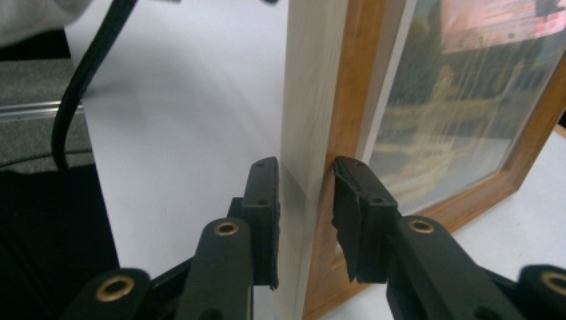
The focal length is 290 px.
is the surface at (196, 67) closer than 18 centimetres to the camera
no

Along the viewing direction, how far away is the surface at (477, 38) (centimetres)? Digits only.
15.8

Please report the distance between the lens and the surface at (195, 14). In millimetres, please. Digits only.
378

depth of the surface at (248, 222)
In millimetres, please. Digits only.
74

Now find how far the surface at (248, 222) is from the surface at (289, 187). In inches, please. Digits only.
1.4

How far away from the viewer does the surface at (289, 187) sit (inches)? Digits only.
4.2

